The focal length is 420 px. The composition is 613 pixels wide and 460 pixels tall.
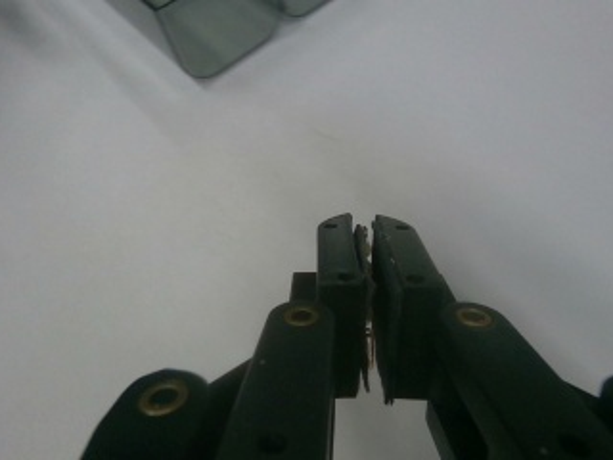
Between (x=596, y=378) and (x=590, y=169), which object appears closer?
(x=596, y=378)

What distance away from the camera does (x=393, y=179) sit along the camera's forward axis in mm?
171

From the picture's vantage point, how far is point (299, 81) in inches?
7.94

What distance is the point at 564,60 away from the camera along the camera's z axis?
190 millimetres

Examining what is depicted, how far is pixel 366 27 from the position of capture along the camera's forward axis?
0.214 meters

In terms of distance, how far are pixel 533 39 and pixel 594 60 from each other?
2.9 centimetres

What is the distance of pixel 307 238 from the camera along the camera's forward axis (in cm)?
16.3

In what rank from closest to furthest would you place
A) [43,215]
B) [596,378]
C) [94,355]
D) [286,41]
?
[596,378], [94,355], [43,215], [286,41]

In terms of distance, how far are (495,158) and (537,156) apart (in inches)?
0.67

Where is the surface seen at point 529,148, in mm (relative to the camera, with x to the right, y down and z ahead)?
(94, -34, 170)

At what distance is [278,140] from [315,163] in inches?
0.84

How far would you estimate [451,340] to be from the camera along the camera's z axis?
0.065 meters

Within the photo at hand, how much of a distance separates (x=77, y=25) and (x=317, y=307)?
0.249 meters

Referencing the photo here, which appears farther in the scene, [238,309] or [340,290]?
[238,309]

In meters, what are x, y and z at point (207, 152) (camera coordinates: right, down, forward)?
(-0.044, -0.035, 0.188)

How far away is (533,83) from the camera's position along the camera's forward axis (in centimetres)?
18.6

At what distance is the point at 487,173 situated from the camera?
167 mm

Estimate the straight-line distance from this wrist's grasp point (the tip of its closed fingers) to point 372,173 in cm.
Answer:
7.0

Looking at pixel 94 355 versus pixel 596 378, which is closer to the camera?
pixel 596 378

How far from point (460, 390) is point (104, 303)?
142 mm

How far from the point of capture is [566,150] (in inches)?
6.62

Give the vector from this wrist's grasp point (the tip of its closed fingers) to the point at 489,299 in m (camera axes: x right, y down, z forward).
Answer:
(0.052, 0.018, 0.033)

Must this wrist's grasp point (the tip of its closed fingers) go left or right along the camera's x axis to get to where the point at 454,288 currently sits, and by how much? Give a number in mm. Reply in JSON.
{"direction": "right", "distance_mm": 40}

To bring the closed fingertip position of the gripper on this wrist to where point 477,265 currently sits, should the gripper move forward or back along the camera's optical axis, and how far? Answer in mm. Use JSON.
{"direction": "forward", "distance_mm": 39}

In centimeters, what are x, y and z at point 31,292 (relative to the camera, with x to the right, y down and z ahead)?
(-10.8, 2.4, 16.7)

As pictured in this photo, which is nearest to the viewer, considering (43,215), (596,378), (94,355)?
(596,378)

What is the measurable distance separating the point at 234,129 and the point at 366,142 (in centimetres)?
6.1
